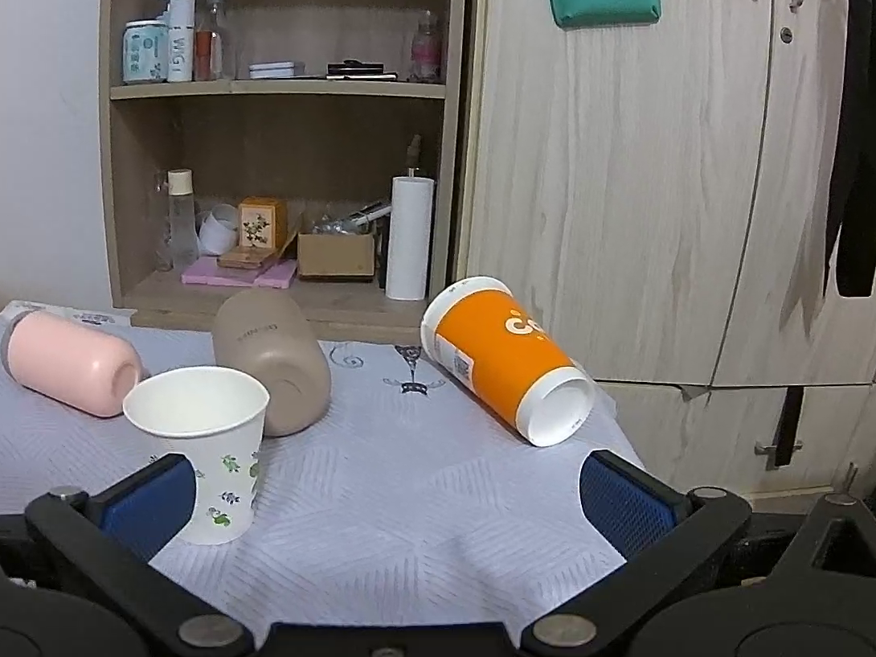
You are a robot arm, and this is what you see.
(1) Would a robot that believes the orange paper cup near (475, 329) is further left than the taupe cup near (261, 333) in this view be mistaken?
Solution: Yes.
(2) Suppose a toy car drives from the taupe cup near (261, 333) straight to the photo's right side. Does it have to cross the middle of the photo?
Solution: Yes.
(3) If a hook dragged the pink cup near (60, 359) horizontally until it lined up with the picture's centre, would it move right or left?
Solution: Right.
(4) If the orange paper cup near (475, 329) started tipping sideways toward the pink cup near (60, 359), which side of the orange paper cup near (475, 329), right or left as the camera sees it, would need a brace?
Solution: Left.
